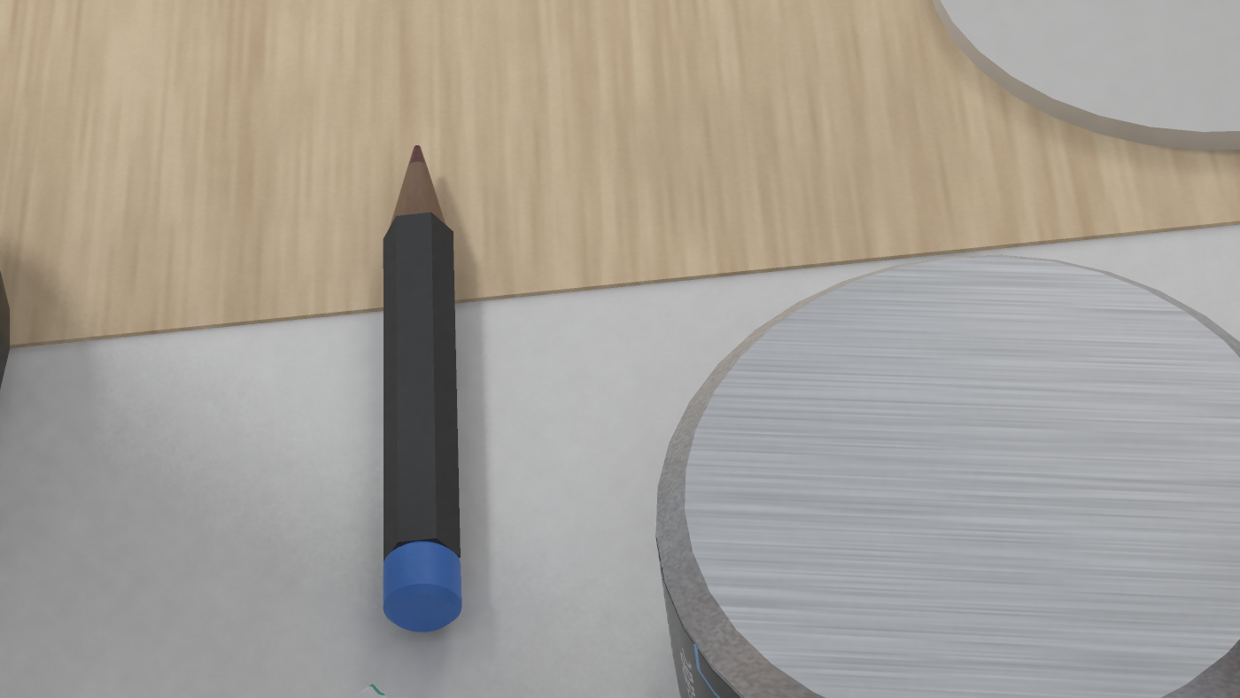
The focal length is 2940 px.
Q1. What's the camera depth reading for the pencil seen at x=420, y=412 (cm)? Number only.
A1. 42.0

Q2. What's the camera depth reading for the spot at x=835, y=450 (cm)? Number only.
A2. 37.7

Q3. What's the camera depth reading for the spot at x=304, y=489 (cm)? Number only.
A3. 42.6

